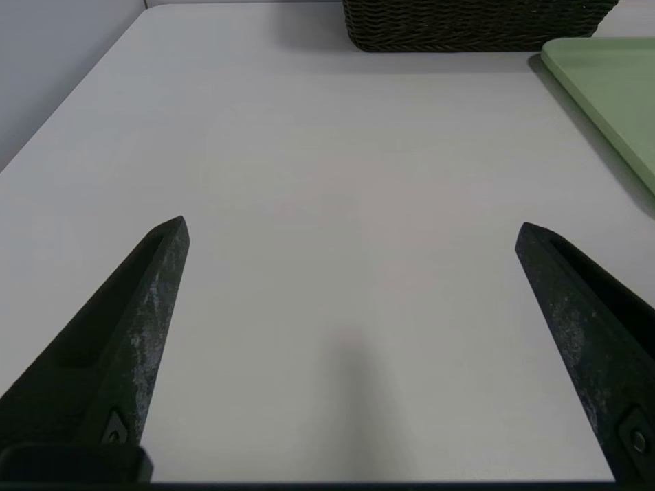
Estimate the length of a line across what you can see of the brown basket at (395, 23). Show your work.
True size ≈ 23.8 cm
Edges: (346, 24), (598, 24)
Size in the image = 598 − 346 = 252 px
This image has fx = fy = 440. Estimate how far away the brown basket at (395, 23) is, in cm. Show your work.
Depth = focal length × true size / size in the image = 440 × 23.8 / 252 = 41.6 cm
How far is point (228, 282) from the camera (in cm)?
23.3
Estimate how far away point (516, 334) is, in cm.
20.7
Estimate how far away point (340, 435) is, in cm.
17.5
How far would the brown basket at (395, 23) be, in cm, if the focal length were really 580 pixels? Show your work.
Depth = focal length × true size / size in the image = 580 × 23.8 / 252 = 54.8 cm
